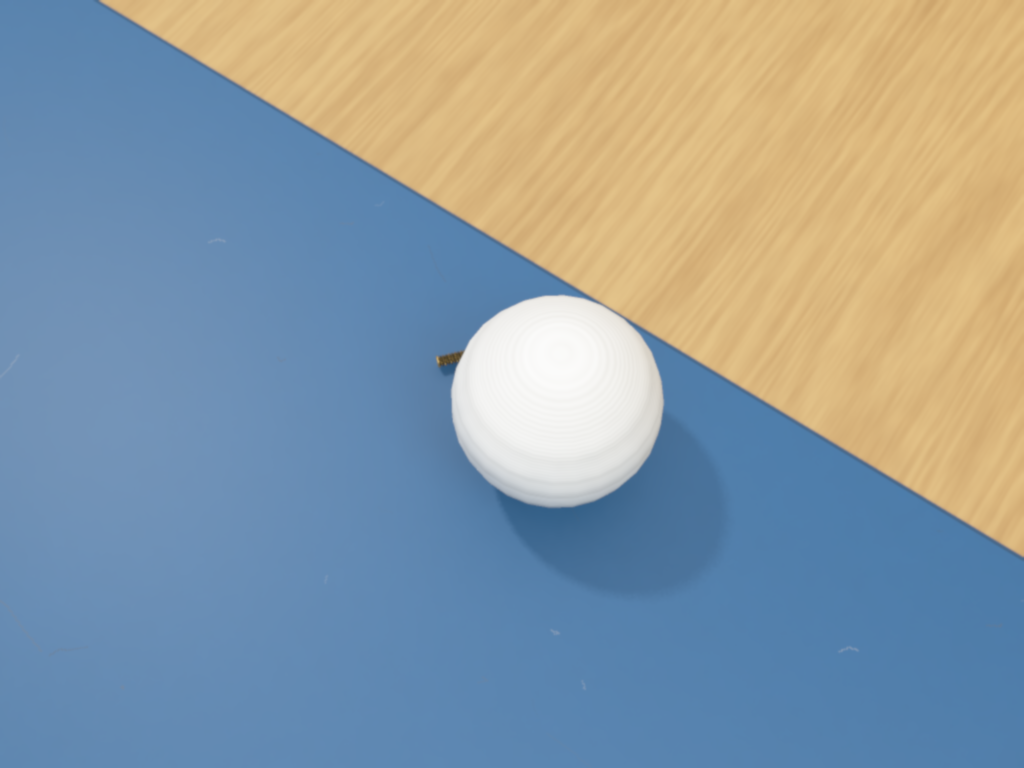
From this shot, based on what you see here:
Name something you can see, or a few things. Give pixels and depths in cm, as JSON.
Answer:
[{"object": "ball", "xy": [557, 401], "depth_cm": 23.1}]

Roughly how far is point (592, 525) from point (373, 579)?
0.158 feet

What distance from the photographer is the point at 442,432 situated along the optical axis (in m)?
0.274

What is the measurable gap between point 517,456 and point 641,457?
26mm

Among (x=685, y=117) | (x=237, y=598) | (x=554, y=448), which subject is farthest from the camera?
(x=685, y=117)

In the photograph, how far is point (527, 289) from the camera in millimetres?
290

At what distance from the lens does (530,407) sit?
0.232 metres

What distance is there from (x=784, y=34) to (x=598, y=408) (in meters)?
1.269

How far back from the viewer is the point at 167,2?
1.417 metres

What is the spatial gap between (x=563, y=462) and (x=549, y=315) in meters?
0.029

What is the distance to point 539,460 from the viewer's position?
0.235 m

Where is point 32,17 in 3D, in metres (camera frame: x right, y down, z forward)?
(-0.128, -0.098, 0.326)

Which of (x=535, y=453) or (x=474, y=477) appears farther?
(x=474, y=477)

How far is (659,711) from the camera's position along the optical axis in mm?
247

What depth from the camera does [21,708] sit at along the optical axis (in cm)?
24.7

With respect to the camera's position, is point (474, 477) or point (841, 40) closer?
point (474, 477)

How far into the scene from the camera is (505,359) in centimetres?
23.6

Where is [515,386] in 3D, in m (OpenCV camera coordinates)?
(0.001, 0.000, 0.233)
